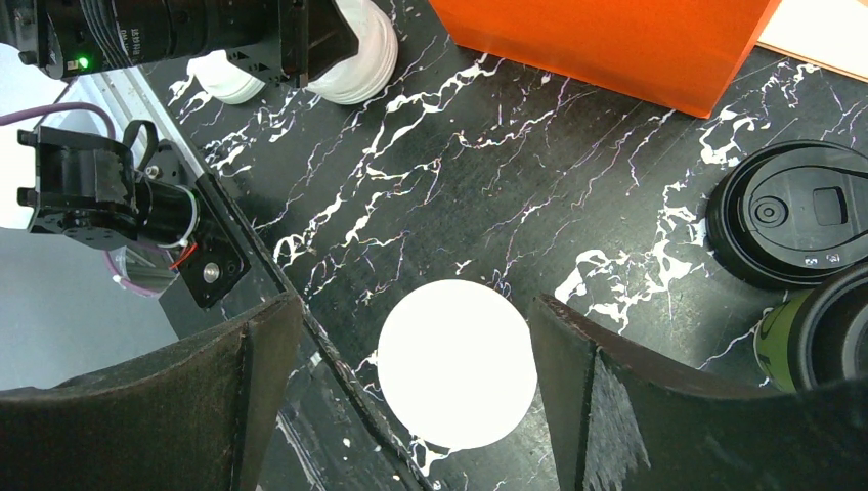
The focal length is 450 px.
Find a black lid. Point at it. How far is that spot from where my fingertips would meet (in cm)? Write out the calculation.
Where the fingertips would meet: pixel (411, 302), depth ~ 14.9 cm
Black lid: pixel (787, 205), depth ~ 25.3 cm
Ahead = object depth - fingertip depth = 25.3 - 14.9 = 10.4 cm
Right of the fingertips ~ 21.1 cm
Down from the fingertips ~ -4.3 cm
Total distance = sqrt(ahead**2 + right**2 + down**2) = sqrt(10.4**2 + 21.1**2 + (-4.3)**2) = 23.9 cm
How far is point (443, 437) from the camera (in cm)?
23.0
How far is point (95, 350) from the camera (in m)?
0.495
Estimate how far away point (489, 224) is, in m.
0.353
